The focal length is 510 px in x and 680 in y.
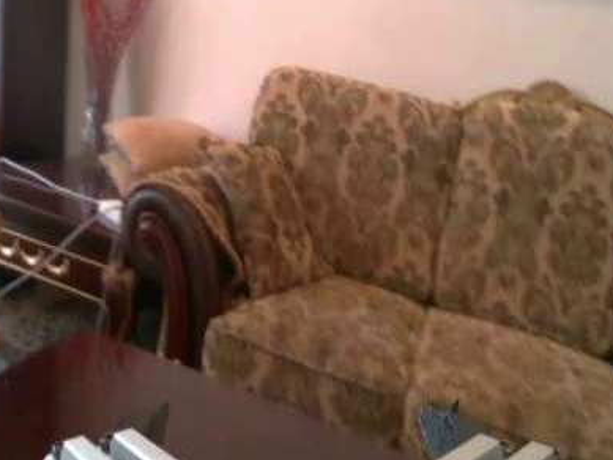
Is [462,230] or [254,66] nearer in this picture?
[462,230]

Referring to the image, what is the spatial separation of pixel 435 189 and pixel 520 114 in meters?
0.335

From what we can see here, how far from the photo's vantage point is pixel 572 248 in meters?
1.728

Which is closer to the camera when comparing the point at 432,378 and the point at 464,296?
the point at 432,378

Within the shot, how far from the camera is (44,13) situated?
2417 mm

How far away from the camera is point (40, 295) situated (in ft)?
6.164

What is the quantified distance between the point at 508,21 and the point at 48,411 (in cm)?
189.6

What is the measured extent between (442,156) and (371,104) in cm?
28.8

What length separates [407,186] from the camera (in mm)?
1859

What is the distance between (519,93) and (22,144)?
86.45 inches

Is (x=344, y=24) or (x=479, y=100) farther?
(x=344, y=24)

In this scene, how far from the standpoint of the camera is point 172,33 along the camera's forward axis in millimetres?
2420

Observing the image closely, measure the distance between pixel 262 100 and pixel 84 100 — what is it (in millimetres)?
1166

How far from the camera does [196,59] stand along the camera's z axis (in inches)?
94.34

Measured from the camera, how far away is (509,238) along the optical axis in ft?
5.811

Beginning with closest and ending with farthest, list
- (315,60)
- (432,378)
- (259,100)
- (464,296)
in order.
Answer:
(432,378), (464,296), (259,100), (315,60)

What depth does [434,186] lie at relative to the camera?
1.849 metres

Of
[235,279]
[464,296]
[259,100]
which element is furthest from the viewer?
[259,100]

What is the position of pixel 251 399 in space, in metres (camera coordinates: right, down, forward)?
(-0.101, 0.232, 0.928)

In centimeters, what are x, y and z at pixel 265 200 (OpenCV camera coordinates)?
(-12.9, -6.8, 159.3)

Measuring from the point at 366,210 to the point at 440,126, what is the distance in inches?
13.27

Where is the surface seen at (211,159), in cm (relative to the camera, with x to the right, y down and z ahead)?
(-29.4, -16.4, 157.9)

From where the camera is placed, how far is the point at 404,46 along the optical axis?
214.0 cm
